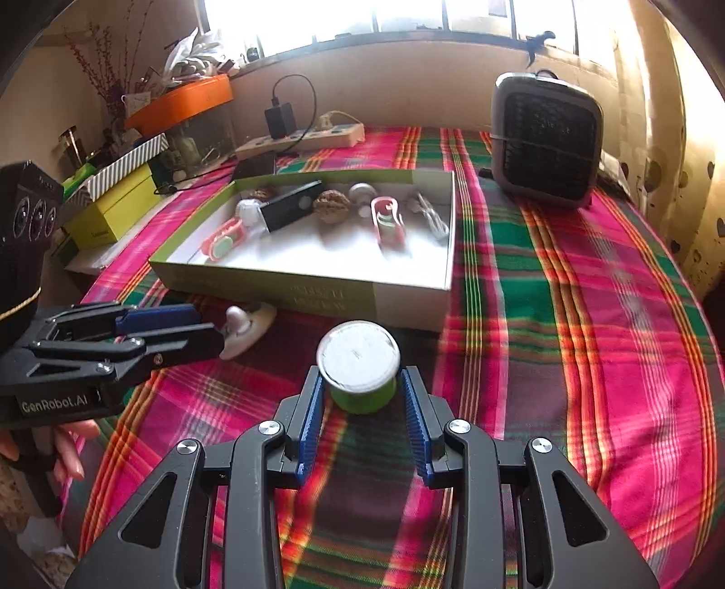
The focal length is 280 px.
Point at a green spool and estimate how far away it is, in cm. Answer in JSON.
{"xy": [358, 356], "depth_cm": 11.6}
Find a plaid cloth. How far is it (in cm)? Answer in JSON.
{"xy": [575, 336], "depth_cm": 13.4}
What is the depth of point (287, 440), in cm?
7.6
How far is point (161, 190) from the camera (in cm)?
45.8
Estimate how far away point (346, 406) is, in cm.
12.0
